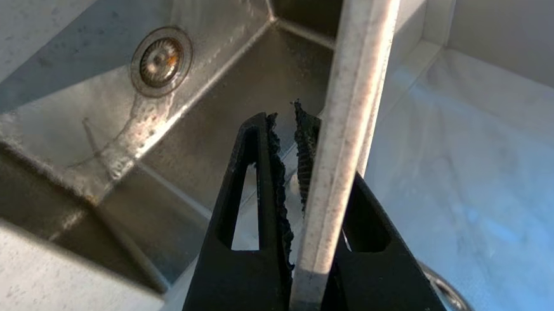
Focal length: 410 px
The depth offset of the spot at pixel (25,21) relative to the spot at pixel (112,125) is -37.0 cm.
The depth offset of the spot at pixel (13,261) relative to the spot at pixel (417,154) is -40.3 cm.
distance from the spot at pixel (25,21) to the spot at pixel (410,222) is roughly 59.5 cm
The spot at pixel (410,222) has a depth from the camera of 66.6 cm.
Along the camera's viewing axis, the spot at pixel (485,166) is 69.2 cm out.
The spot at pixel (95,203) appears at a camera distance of 63.8 cm.
